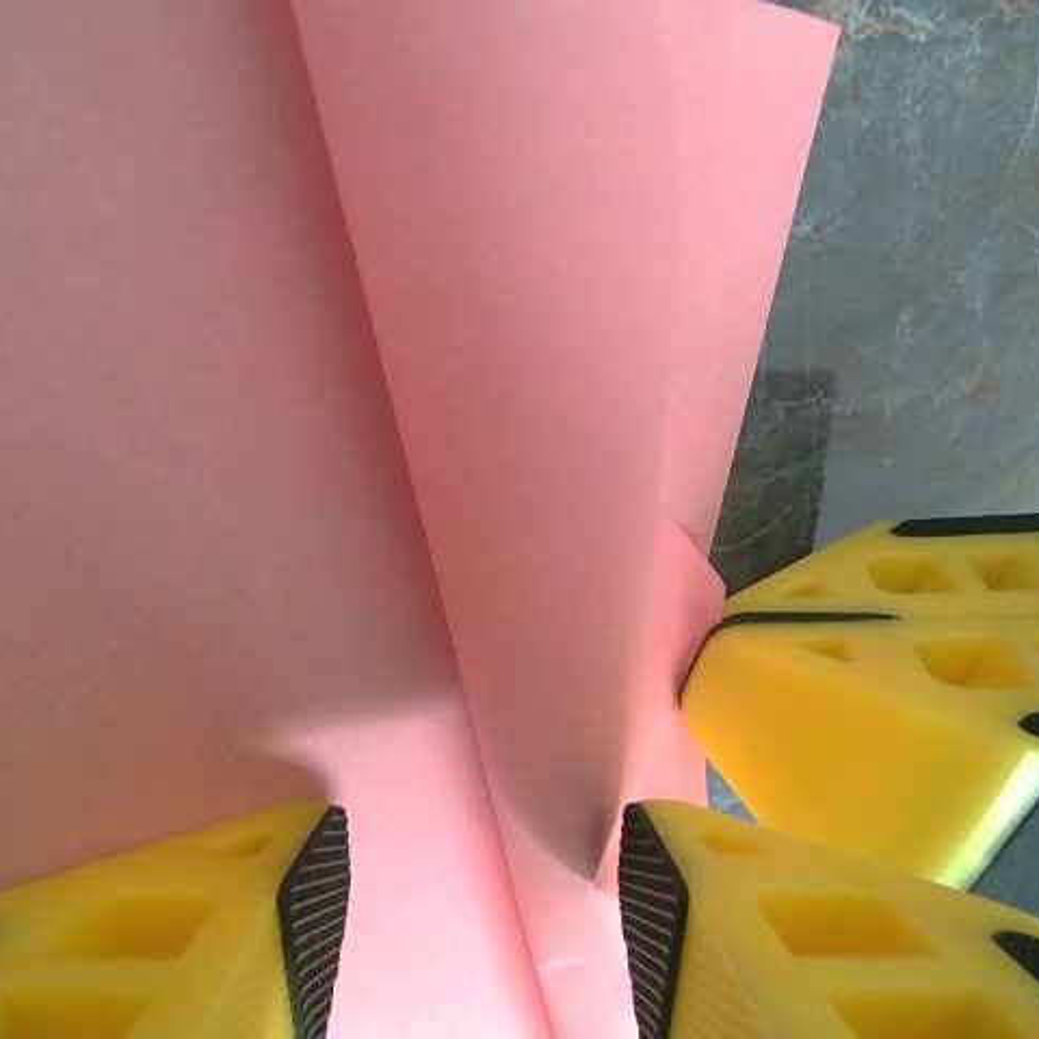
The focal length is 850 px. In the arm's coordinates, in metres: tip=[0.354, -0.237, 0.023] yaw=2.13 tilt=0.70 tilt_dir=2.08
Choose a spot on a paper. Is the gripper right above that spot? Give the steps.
Paper: pixel (503, 433)
Spot straight below the gripper: (426, 785)
Offset right in the image ≈ 0.010 m
Offset up in the image ≈ 0.043 m
Image right, in the arm's axes = (cos(yaw), sin(yaw)) = (cos(2.13), sin(2.13)) = (-0.531, 0.848)
Image up, in the arm's axes = (-sin(yaw), cos(yaw)) = (-0.848, -0.531)
Move = offset right × image right + offset up × image up = 0.010 × (-0.531, 0.848) + 0.043 × (-0.848, -0.531) = (-0.042, -0.014) m
Target = tip + move = (0.354, -0.237) + (-0.042, -0.014) = (0.312, -0.251) m
Distance to move = √((-0.042)² + (-0.014)²) = 0.044 m
Lined up (within 0.02 m)? 0.044 ≥ 0.02, so no
